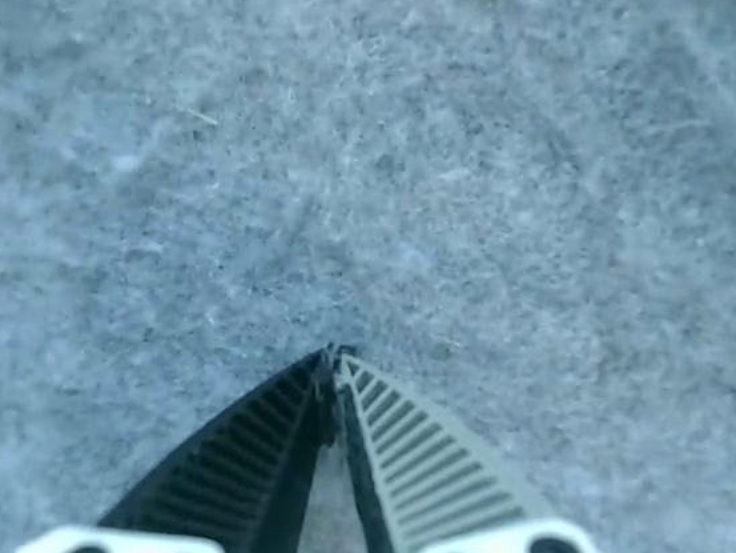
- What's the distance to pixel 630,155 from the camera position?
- 0.114 m
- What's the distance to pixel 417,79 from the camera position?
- 0.113 m
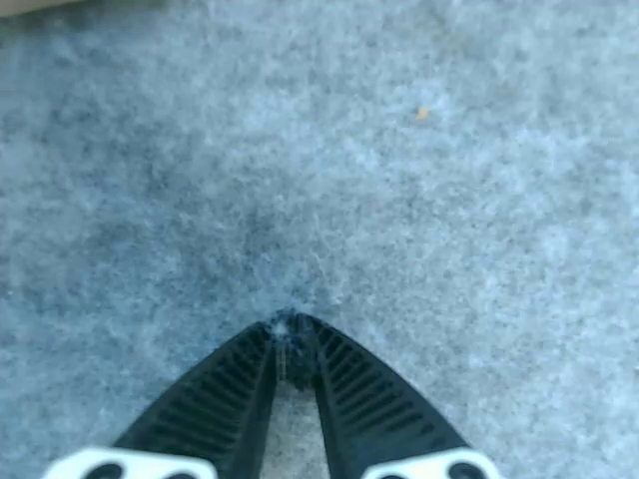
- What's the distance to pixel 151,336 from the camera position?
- 0.120 m
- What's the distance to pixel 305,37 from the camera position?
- 0.110 m
